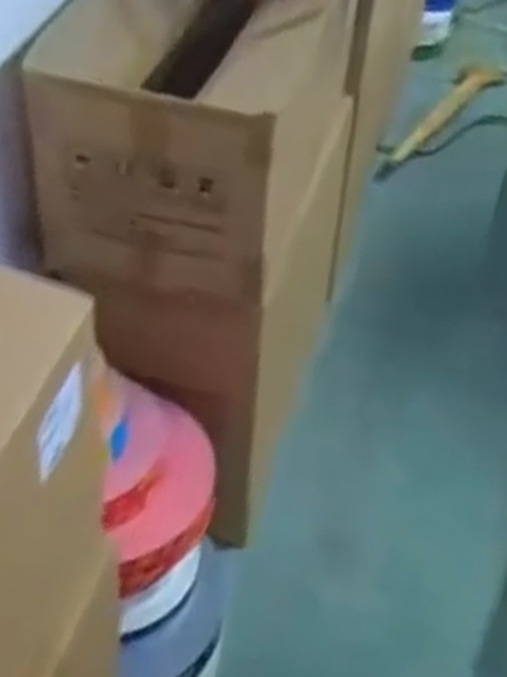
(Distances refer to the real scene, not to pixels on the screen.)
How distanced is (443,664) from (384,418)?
1.694ft

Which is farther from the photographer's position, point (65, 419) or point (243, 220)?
point (243, 220)

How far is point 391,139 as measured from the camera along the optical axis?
274.1cm

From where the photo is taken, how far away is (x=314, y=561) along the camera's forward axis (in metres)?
1.71

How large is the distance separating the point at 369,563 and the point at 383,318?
584mm

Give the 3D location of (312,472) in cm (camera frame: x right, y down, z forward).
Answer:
(11.1, 25.0, 183.9)

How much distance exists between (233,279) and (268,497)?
0.61 meters

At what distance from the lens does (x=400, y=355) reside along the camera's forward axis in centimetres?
200.9

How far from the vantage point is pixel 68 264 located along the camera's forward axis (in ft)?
4.50

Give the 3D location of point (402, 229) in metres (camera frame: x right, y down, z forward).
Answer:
(0.371, -0.272, 2.464)

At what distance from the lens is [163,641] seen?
1445 mm

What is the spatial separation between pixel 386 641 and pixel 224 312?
0.60 m

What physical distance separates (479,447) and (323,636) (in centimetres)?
51.5

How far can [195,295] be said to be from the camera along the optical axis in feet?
4.43

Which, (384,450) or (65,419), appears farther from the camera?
(384,450)

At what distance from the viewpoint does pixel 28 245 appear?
4.478 ft

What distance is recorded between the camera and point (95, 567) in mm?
1027

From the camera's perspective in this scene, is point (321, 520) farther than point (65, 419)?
Yes

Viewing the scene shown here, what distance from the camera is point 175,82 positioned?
69.29 inches

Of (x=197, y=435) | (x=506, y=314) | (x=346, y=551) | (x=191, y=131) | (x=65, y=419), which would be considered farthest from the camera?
(x=506, y=314)

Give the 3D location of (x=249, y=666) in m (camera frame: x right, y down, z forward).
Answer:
(-0.005, 0.502, 1.516)

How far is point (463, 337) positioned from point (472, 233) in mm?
540

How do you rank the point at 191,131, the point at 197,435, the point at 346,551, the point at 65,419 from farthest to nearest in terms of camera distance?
the point at 346,551
the point at 197,435
the point at 191,131
the point at 65,419
